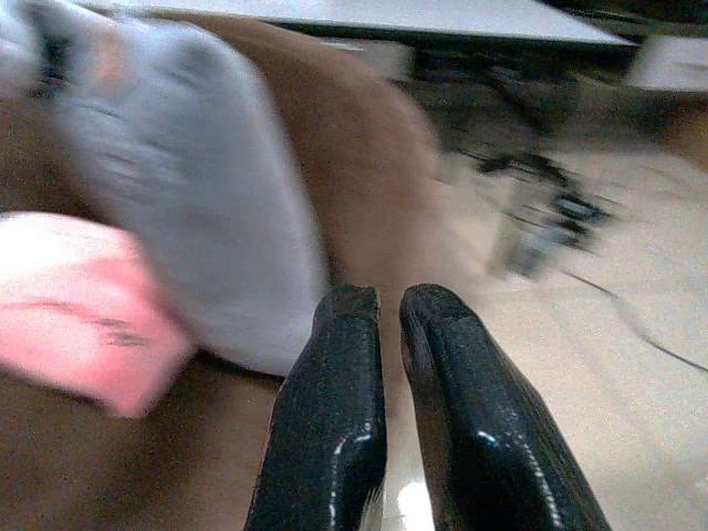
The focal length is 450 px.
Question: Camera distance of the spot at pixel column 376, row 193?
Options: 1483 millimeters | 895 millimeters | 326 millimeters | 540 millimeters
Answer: 540 millimeters

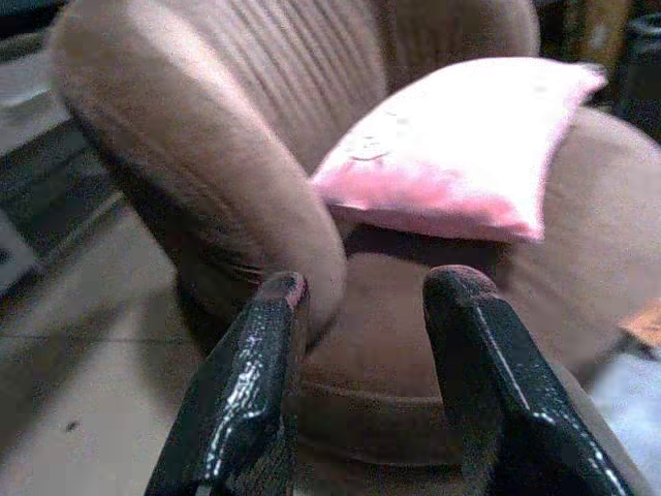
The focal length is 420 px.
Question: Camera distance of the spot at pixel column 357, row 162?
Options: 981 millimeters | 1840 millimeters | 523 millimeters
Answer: 523 millimeters

